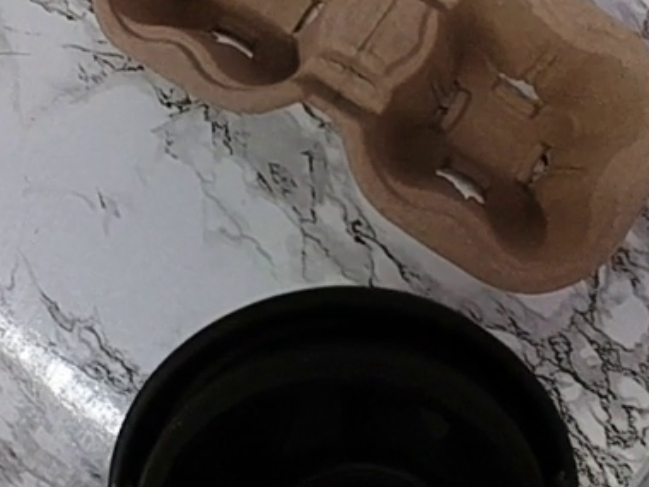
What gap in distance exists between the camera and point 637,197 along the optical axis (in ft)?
0.591

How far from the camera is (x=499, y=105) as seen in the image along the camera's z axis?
0.220 m

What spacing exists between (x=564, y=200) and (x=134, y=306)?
0.562 ft

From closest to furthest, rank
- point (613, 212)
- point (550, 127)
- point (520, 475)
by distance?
point (520, 475) < point (613, 212) < point (550, 127)

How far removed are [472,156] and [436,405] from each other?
15.0 centimetres

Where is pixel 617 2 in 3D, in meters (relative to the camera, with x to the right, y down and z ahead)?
(0.128, -0.105, 0.221)

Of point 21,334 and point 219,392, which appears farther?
point 21,334

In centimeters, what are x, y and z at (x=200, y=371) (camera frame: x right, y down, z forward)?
(-2.2, 2.3, 10.2)

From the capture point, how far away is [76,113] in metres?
0.232

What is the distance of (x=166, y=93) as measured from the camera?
0.755ft

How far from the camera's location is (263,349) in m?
0.098

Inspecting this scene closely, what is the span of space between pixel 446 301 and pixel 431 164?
0.053 meters

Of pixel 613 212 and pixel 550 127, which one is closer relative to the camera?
pixel 613 212

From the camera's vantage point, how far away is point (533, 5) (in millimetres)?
183

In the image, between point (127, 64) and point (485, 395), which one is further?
point (127, 64)

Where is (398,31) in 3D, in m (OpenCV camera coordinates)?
(0.024, -0.069, 0.183)

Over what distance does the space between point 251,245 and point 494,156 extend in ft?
0.331

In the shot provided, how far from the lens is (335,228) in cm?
22.7

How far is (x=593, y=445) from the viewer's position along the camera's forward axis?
0.222 meters

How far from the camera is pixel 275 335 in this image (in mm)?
101

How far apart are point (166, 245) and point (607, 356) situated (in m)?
0.186

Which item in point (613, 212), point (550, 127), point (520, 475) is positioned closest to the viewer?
point (520, 475)

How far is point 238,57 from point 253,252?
0.246 ft
